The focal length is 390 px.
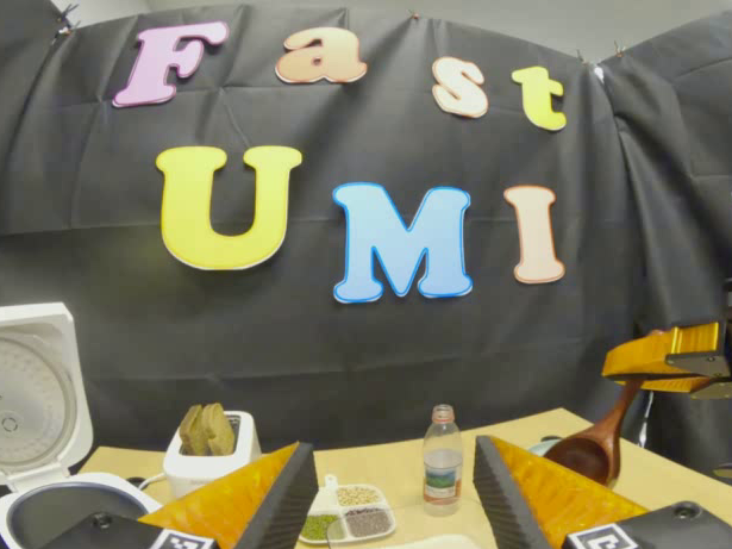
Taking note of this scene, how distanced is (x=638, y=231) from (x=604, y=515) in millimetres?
1246

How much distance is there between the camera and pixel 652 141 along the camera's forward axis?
88.7cm

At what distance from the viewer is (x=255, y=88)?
0.86 m

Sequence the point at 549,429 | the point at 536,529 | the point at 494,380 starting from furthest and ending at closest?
the point at 494,380 → the point at 549,429 → the point at 536,529

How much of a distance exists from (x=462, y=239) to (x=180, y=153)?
766mm

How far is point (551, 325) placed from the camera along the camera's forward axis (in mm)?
1021

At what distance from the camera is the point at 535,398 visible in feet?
3.27

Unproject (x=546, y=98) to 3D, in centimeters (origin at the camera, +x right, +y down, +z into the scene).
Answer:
(58.5, -66.6, 102.2)

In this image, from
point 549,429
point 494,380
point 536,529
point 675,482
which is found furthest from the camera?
point 494,380

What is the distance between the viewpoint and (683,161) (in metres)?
0.81

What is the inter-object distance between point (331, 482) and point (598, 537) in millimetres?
717

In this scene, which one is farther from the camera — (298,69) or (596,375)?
(596,375)

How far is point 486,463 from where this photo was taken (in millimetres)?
120

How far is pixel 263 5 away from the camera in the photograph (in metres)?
0.86

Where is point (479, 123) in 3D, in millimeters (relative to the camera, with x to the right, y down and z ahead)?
(326, -507, 999)

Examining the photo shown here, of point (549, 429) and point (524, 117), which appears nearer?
point (549, 429)

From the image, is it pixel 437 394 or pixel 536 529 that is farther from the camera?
pixel 437 394

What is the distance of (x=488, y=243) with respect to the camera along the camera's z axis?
0.98 m

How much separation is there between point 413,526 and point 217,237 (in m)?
0.79

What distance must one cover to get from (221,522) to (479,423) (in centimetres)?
103.5

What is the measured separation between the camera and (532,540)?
2.61 inches

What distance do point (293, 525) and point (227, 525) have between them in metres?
0.03

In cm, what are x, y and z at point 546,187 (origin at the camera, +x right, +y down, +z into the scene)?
(53.7, -29.9, 101.6)
